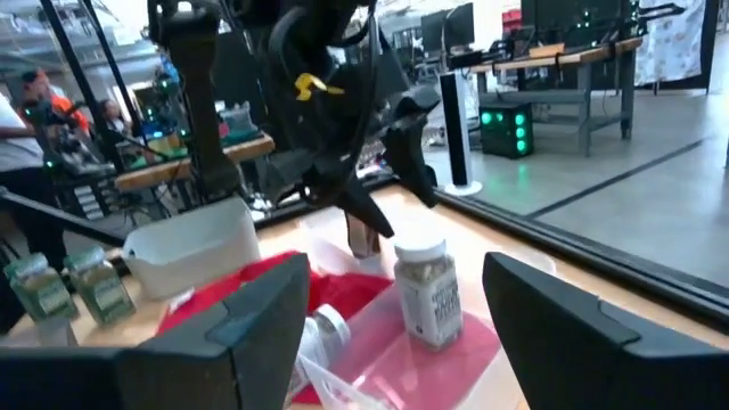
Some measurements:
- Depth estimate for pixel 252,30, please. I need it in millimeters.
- 331 mm
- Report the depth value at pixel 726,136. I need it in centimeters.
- 348.2 cm
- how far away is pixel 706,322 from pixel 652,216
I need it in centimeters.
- 270.9 cm
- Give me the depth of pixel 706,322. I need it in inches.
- 12.4 in
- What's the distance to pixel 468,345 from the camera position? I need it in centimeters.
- 34.4 cm
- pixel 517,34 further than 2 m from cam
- Yep
